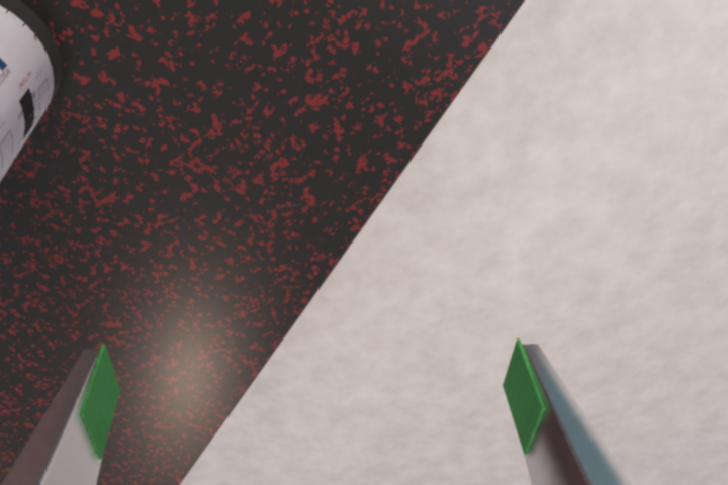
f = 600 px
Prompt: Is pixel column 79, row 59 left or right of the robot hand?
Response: left

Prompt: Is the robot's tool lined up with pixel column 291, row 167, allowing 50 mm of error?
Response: no

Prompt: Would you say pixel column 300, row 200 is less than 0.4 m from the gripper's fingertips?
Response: yes

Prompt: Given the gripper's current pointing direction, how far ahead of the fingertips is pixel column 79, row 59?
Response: 0.220 m

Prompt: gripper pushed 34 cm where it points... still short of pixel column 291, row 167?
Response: no

